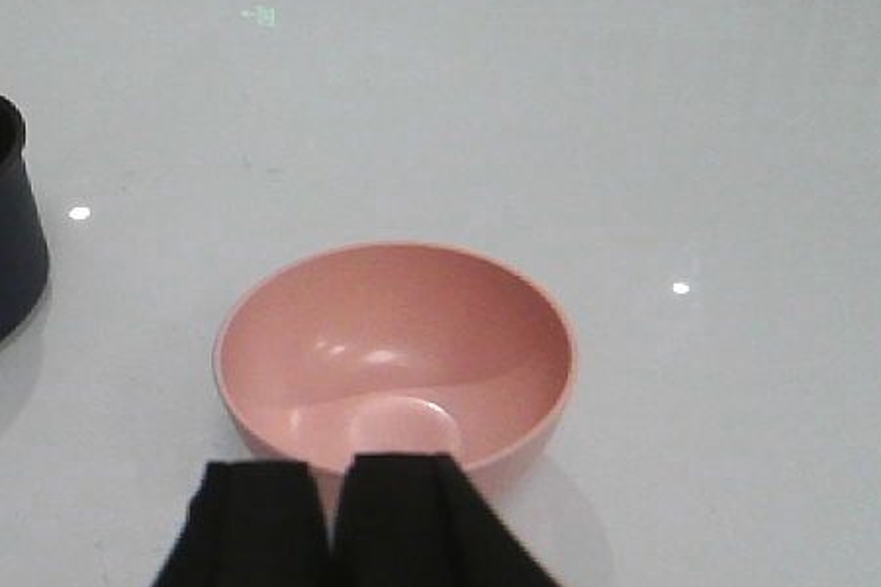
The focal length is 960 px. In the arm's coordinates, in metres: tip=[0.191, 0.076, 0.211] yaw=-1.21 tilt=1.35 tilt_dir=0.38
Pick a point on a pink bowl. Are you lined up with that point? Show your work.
Pink bowl: pixel (372, 347)
Where the gripper would land if lowered vertically: (333, 531)
Error right in the picture: about 0.005 m
Error up in the picture: about 0.247 m
Picture right, in the arm's axes = (cos(yaw), sin(yaw)) = (cos(-1.21), sin(-1.21)) = (0.353, -0.936)
Picture up, in the arm's axes = (-sin(yaw), cos(yaw)) = (0.936, 0.353)
Move = error right * picture right + error up * picture up = 0.005 * (0.353, -0.936) + 0.247 * (0.936, 0.353) = (0.233, 0.083) m
New position = tip + move = (0.191, 0.076) + (0.233, 0.083) = (0.424, 0.159) m
Length of the move = sqrt(0.233^2 + 0.083^2) = 0.247 m
Lined up (within 0.02 m)? 0.247 >= 0.02, so no
